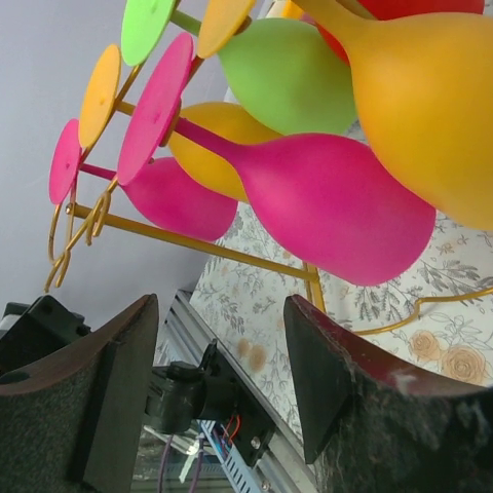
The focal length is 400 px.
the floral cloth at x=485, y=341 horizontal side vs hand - right
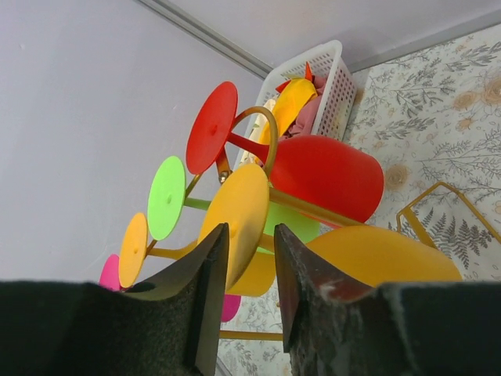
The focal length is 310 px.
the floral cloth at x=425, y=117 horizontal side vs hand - right
